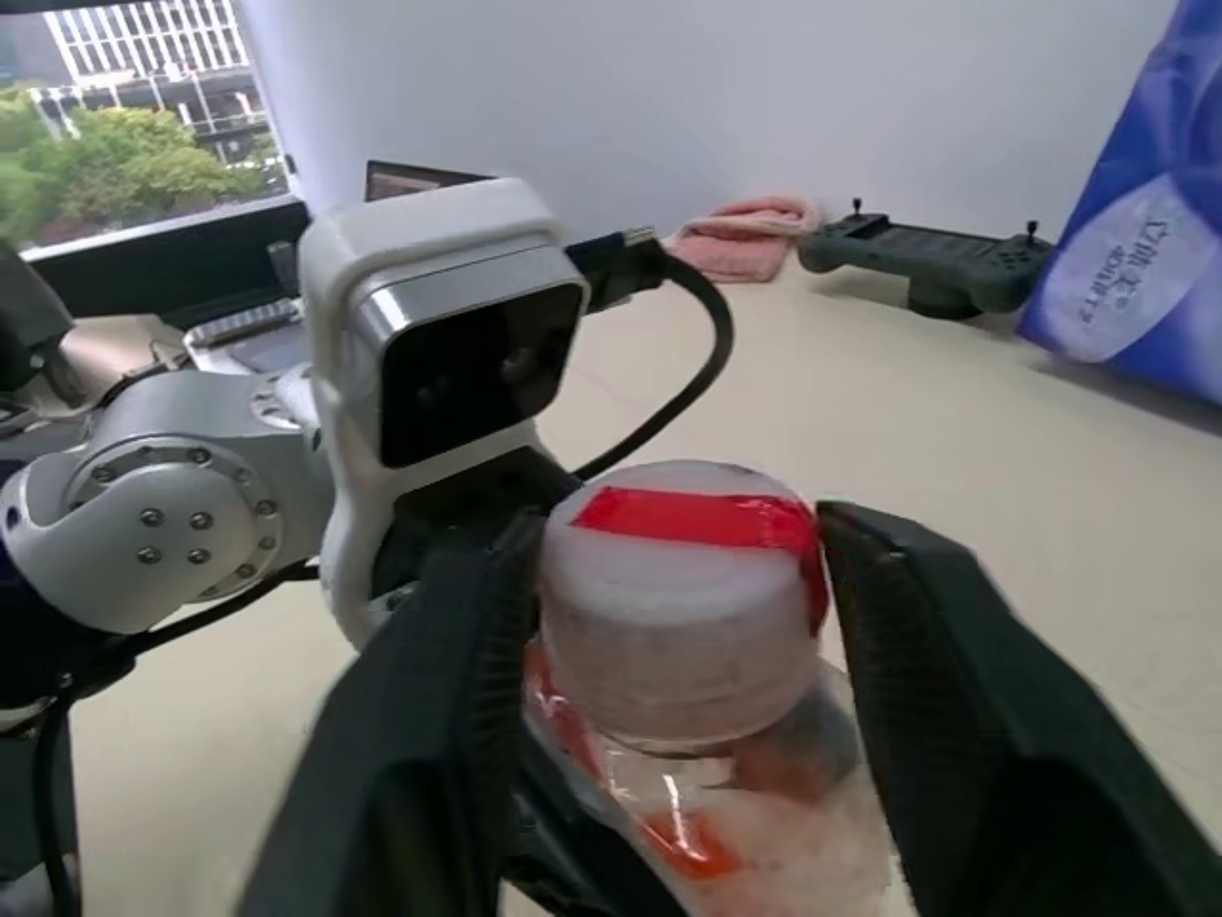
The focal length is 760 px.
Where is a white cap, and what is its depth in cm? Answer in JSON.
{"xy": [676, 644], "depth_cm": 9.2}
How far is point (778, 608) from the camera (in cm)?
9.4
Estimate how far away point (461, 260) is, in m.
0.126
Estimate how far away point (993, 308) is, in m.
0.573
